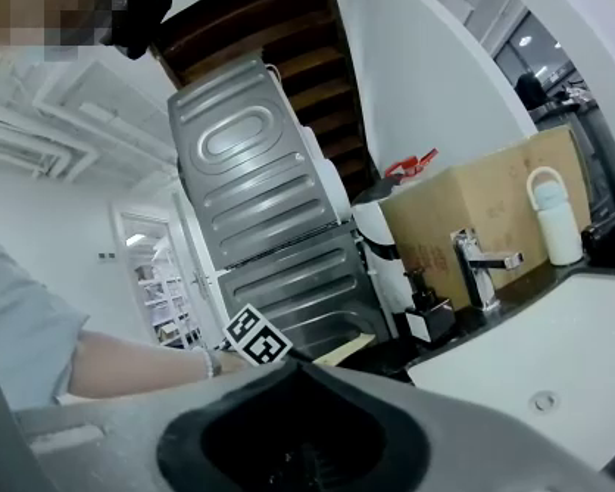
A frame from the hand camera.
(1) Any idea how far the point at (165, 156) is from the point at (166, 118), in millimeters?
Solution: 412mm
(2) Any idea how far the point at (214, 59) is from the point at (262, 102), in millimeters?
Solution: 1060mm
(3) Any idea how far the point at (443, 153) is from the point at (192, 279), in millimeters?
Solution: 2532mm
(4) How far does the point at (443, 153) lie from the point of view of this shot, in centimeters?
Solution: 118.9cm
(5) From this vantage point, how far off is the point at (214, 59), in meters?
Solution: 1.262m
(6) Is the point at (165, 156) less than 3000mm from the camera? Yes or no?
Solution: yes
